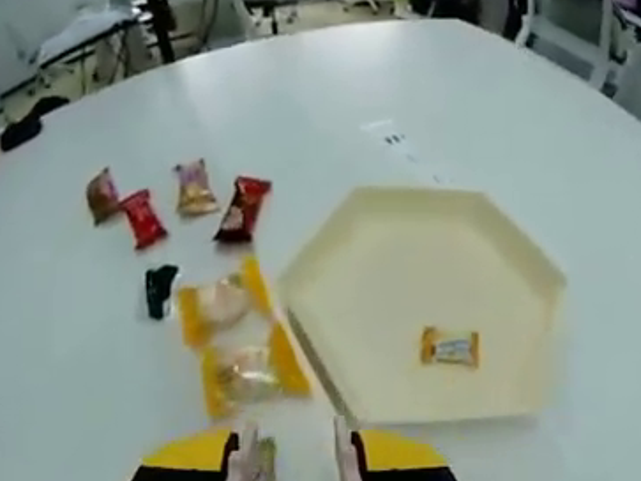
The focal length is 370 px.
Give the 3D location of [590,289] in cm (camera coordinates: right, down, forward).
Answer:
(25.0, 4.0, 27.7)

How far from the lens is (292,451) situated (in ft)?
0.666

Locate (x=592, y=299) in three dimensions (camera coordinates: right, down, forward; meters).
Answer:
(0.246, 0.049, 0.270)

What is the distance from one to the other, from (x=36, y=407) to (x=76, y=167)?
13.24 inches

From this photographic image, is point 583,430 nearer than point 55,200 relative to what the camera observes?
Yes

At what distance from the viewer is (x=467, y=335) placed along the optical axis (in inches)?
9.80

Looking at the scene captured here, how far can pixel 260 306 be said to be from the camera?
0.868 feet

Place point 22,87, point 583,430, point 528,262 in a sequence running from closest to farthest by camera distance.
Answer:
point 583,430 < point 528,262 < point 22,87

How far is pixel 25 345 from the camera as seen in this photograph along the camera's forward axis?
0.246 metres

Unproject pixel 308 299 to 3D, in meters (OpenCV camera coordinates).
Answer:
(-0.009, 0.043, 0.273)

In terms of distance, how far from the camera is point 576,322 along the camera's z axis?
0.838 feet

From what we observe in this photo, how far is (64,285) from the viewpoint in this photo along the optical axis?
0.291 meters

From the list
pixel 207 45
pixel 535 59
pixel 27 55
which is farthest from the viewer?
pixel 27 55

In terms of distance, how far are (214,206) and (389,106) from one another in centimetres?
28.2

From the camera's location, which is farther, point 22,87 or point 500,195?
point 22,87

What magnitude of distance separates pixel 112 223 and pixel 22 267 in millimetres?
119

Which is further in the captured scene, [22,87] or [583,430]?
[22,87]

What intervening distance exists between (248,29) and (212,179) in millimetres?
2318

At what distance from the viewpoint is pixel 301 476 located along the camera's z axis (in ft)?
0.632

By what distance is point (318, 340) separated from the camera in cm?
24.7

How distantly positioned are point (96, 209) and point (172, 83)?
344 mm

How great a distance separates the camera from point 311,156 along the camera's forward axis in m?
0.405

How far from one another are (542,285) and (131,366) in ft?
1.060
